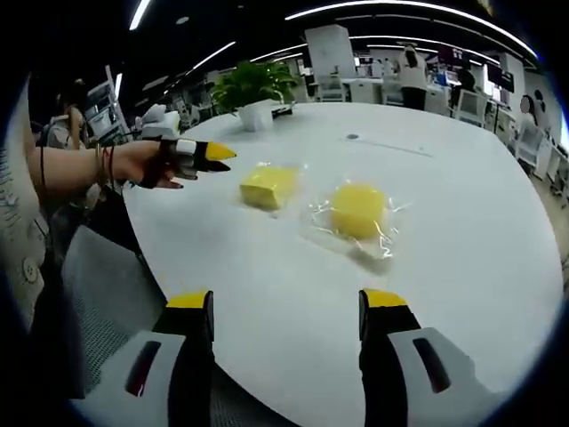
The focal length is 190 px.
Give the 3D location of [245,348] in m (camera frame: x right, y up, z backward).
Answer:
(-0.045, -0.154, -0.167)

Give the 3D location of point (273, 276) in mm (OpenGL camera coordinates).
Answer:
(-16, -86, -237)

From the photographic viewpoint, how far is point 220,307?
21.3 cm

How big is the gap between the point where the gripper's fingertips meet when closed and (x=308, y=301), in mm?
89

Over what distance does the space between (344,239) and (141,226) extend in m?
0.51

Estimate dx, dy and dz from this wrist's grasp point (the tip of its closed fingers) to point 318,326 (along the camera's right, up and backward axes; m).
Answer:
(0.024, -0.069, -0.046)

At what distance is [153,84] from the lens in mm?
3637

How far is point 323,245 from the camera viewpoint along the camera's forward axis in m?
0.26

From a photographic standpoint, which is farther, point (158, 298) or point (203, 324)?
point (158, 298)

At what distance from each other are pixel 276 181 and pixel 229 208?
11.8cm

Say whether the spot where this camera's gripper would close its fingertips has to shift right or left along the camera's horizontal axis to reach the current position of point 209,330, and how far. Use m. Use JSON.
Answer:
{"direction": "left", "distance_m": 0.051}

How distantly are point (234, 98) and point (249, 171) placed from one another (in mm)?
434

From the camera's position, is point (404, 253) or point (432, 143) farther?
point (432, 143)

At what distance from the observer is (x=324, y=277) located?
0.22 metres

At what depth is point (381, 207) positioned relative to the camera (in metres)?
0.23

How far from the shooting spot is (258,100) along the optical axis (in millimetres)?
688

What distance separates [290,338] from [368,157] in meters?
0.41

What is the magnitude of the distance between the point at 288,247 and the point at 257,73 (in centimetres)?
70.9

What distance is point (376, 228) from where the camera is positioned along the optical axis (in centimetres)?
23.0

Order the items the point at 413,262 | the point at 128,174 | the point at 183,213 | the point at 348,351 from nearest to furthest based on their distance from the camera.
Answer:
the point at 348,351 < the point at 413,262 < the point at 128,174 < the point at 183,213

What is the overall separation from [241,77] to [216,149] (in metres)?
0.54

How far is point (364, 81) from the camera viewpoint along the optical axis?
2298 millimetres

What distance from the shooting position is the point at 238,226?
32.6 centimetres

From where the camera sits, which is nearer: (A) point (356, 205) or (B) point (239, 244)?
(A) point (356, 205)

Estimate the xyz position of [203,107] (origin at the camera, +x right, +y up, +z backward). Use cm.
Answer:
(-230.5, 290.2, -430.2)

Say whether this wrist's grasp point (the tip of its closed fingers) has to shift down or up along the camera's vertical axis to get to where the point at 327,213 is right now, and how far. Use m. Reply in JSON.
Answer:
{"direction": "up", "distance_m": 0.051}

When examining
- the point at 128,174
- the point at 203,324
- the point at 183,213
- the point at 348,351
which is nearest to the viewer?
the point at 203,324
